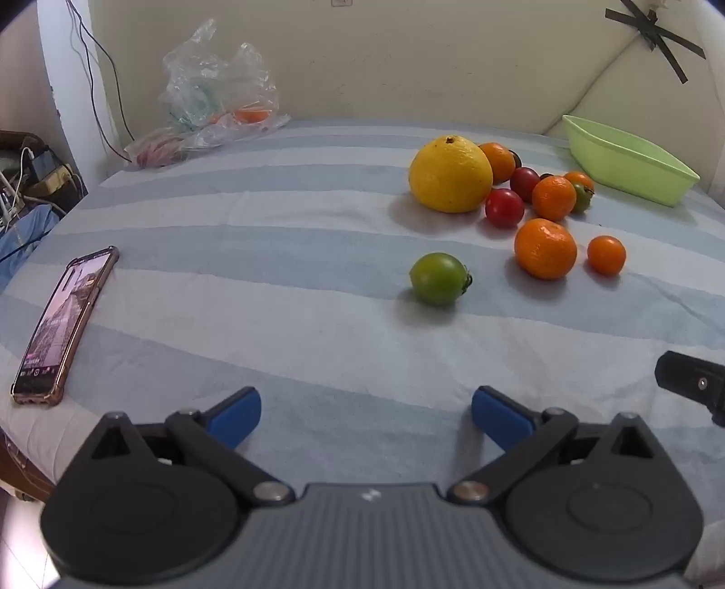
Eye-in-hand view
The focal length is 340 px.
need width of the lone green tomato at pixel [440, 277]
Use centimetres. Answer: 3.3 centimetres
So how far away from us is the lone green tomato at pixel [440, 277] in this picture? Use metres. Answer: 0.192 metres
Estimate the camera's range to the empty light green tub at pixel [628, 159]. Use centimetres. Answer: 26.4 centimetres
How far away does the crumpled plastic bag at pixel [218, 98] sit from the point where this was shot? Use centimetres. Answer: 43.6 centimetres
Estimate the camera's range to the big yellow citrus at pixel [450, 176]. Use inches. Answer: 9.4 inches
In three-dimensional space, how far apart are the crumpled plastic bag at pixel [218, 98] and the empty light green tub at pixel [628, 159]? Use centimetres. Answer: 59.4 centimetres
